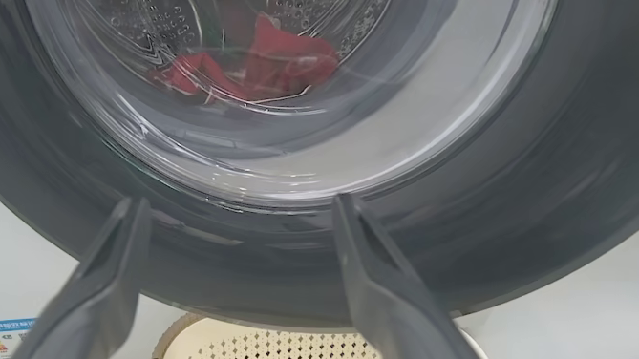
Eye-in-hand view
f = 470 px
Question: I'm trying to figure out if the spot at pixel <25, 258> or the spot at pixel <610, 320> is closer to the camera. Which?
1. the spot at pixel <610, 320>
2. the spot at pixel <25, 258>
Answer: 2

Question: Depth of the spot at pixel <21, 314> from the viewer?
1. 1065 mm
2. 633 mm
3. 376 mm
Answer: 3

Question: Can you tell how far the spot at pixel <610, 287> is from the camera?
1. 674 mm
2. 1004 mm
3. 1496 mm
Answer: 1

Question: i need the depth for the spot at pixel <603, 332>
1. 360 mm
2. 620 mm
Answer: 2

